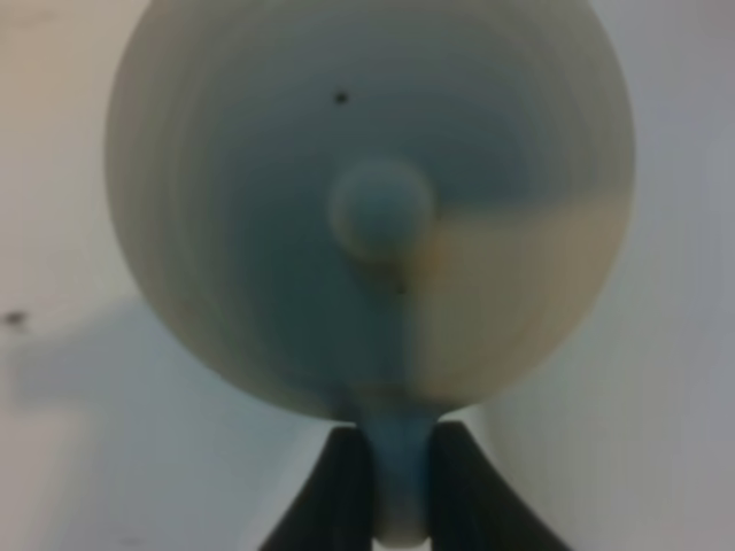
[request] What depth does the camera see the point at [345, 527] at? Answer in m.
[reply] It's roughly 0.085 m from the lens.
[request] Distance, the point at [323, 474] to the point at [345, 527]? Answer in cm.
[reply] That's roughly 1.4 cm.
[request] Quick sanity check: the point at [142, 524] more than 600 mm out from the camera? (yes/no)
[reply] No
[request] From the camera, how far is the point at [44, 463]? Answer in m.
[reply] It's about 0.248 m away.
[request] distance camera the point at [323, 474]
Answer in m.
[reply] Around 0.099 m.
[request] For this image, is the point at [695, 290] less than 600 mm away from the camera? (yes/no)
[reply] Yes
